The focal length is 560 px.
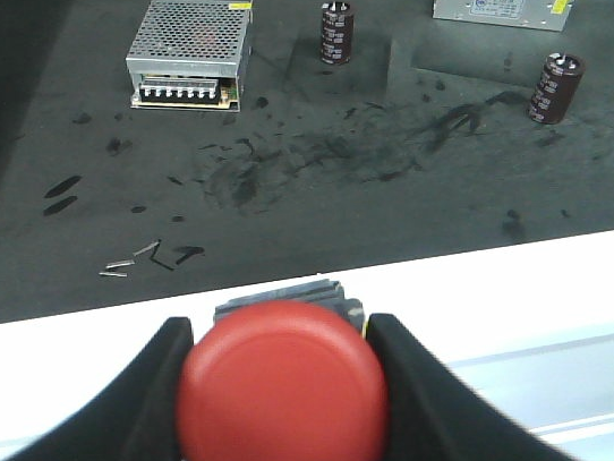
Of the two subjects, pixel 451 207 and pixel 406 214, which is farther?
pixel 451 207

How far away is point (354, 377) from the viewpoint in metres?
0.095

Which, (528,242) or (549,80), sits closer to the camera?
(528,242)

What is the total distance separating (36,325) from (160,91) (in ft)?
0.774

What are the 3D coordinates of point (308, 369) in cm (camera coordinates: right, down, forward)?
(0.0, 2.4, 9.6)

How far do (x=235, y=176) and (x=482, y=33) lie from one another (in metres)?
0.317

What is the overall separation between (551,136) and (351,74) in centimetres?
17.2

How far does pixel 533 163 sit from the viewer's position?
44.9cm

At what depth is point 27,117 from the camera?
0.477m

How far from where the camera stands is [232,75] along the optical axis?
47.1cm

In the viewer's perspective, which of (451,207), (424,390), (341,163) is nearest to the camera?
(424,390)

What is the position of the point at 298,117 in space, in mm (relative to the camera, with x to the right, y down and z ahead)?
(-7, -99, 484)

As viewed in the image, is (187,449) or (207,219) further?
(207,219)

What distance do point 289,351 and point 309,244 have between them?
295 mm

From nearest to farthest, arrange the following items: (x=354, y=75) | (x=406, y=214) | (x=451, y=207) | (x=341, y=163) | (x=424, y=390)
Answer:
(x=424, y=390) < (x=406, y=214) < (x=341, y=163) < (x=451, y=207) < (x=354, y=75)

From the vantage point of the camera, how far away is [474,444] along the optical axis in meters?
0.075

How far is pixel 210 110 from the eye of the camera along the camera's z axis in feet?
1.593

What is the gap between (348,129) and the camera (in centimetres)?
40.9

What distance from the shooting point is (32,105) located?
0.487m

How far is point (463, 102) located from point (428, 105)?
31 mm

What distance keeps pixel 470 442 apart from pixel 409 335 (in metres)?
0.035

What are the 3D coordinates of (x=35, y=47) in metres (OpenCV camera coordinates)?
(-0.273, -0.185, 0.550)

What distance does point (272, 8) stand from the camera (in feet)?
1.672
